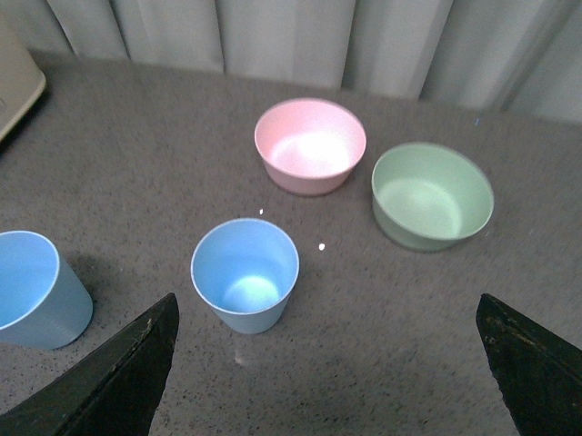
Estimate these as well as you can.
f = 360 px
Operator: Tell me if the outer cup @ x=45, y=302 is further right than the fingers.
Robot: no
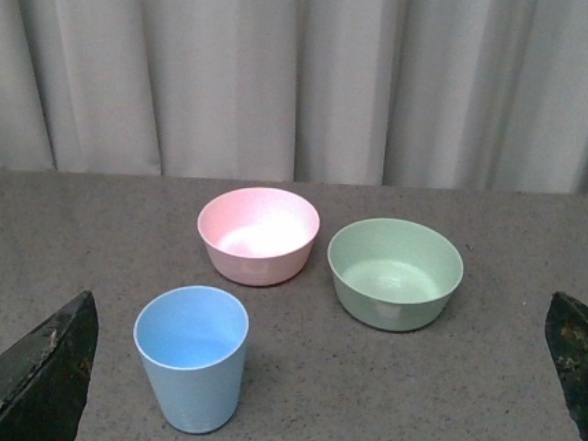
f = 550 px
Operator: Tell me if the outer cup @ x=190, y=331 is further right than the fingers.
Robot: no
